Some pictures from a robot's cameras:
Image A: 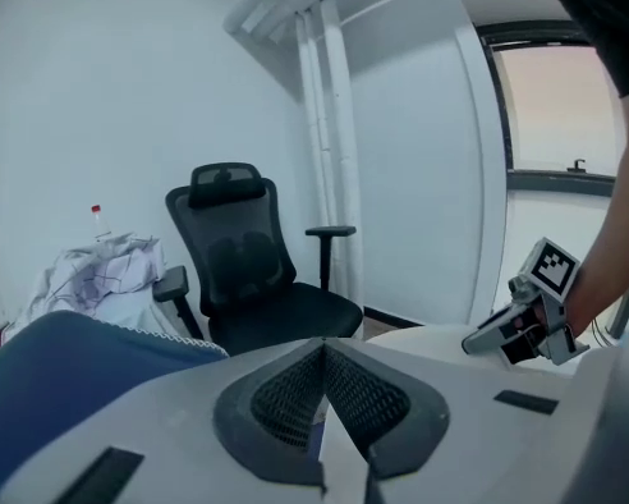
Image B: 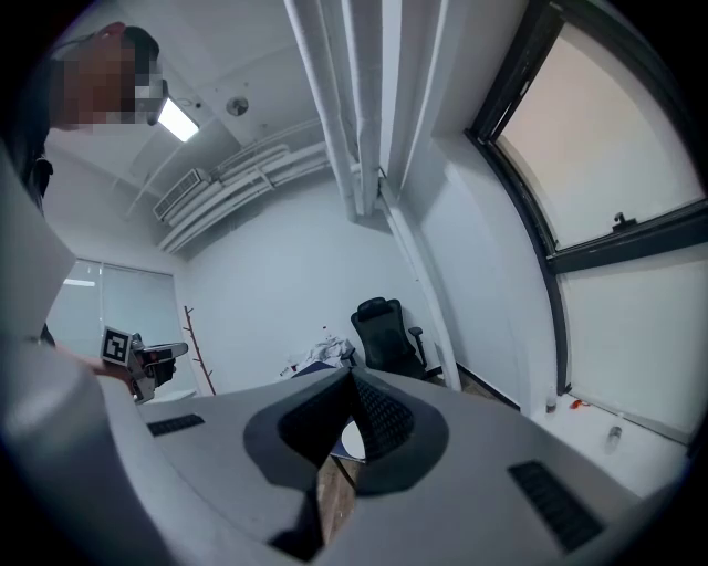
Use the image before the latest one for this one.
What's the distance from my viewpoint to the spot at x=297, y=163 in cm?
117.2 centimeters.
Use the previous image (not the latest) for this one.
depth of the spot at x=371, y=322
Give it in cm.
119.6 centimeters.
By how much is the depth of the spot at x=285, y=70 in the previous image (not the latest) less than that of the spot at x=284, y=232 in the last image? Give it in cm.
86.3 centimeters.
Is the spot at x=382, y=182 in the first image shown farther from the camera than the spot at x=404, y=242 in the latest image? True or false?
False.
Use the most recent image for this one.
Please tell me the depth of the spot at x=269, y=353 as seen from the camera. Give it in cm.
174.7 centimeters.
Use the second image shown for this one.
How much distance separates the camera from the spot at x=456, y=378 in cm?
115.0 centimeters.
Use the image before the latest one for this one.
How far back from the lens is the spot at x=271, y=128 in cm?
100.3 centimeters.
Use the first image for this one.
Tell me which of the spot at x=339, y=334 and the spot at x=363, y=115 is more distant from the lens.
The spot at x=363, y=115.
